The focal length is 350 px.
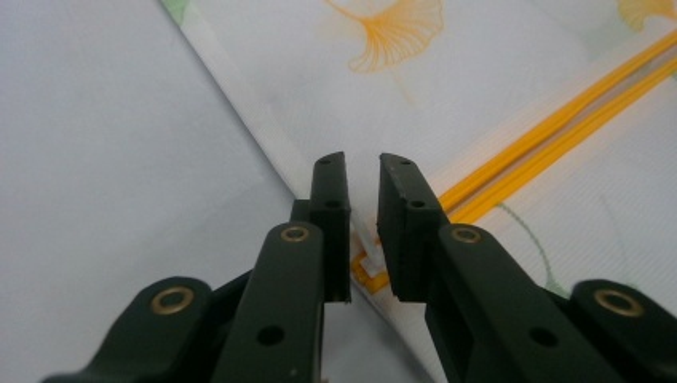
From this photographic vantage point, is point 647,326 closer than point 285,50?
Yes

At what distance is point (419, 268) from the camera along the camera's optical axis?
80 millimetres

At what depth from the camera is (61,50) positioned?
0.14 metres

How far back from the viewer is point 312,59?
0.15 metres

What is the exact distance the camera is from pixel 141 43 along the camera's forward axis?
14.8 centimetres

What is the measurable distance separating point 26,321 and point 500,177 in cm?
16.0

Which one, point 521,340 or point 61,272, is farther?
point 61,272

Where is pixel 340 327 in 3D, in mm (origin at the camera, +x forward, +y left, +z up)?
(102, -1, -41)

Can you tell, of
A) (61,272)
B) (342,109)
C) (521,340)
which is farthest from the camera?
(342,109)

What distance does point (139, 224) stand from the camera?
0.12m

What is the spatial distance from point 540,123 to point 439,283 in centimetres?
9.6

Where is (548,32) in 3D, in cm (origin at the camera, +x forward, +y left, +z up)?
(15.5, -9.6, 7.2)

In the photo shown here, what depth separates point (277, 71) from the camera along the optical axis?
0.482 feet

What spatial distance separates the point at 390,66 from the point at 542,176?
0.244 ft

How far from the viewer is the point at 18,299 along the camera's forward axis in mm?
108

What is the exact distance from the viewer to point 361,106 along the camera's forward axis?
0.468 ft

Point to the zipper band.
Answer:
[550,134]

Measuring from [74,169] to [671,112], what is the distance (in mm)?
238
